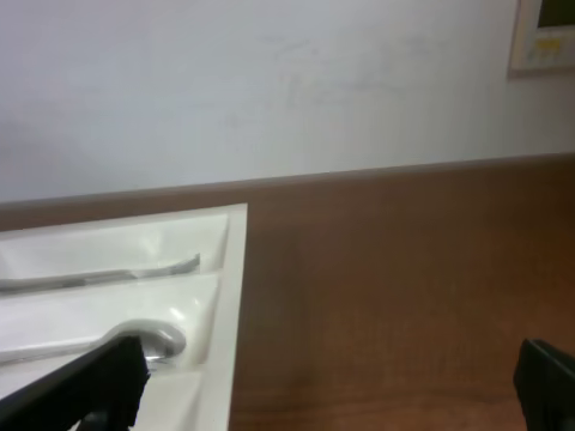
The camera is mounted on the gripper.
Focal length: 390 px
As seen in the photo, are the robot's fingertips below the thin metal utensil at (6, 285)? Yes.
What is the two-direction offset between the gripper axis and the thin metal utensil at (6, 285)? It's 32.1 cm to the left and 15.3 cm down in the gripper's frame.
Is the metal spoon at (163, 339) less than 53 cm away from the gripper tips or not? yes
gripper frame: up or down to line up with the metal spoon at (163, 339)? In gripper coordinates, pointing straight at the metal spoon at (163, 339) requires the gripper to move down.
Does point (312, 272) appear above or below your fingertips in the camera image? In the camera image, point (312, 272) is above the fingertips.
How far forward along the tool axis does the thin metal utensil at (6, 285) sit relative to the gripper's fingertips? Approx. 24.6 cm.
